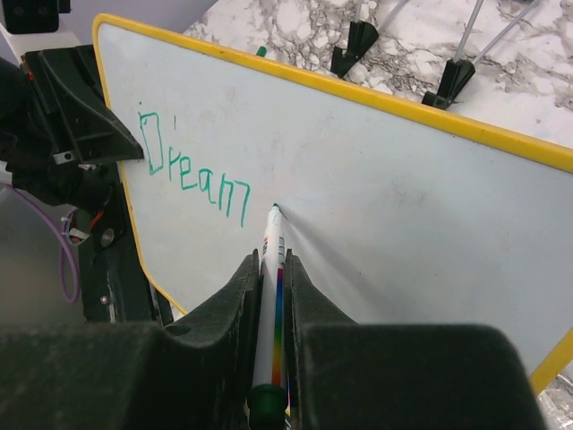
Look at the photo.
> Would pixel (131, 49) be farther from the viewpoint than pixel (171, 221)? Write 1 for yes and 0 for no.
0
> What depth does the camera see pixel (460, 270) at? Measure in cm. Just the number.
14.4
> How far does the camera sit from pixel (529, 265)? Measure in cm. Just the number.
12.5
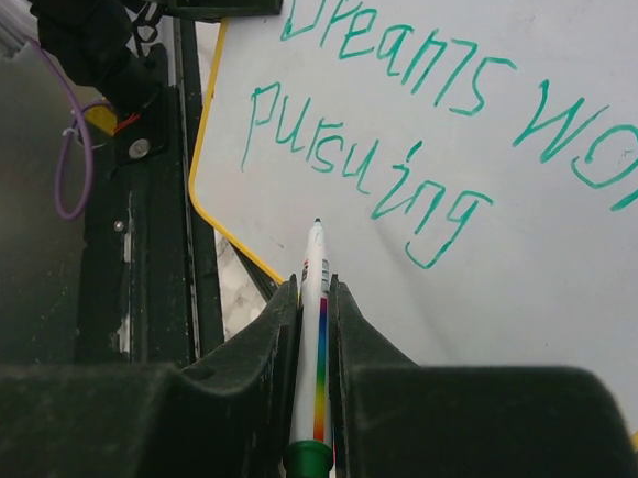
> Would pixel (217, 208) be farther from the viewpoint than pixel (40, 247)? Write 1 for yes and 0 for no.
0
> What depth does the camera see pixel (133, 168) at? Measure in cm. Just the number.
51.9
> How far does the camera sit from pixel (305, 88)? Measure in cm. Just the number.
27.7
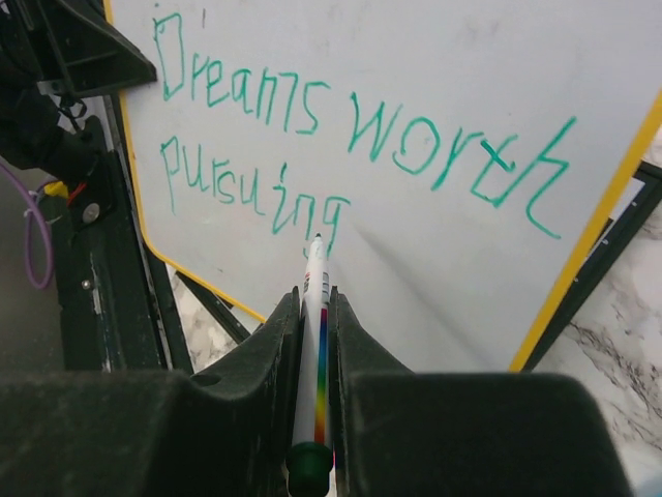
> Would pixel (21, 29) be farther from the viewpoint than pixel (327, 109)? Write 1 for yes and 0 for no.
1
> What depth does the camera see pixel (185, 269) at? Measure in cm. Just the number.
38.3
> How far does the camera sit from pixel (437, 334)? Measure in cm. Just the number.
24.9
